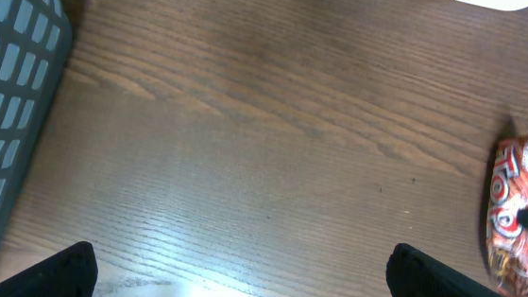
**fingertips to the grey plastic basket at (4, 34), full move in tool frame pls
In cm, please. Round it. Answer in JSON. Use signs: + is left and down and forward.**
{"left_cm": 16, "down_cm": -5, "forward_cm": 15}

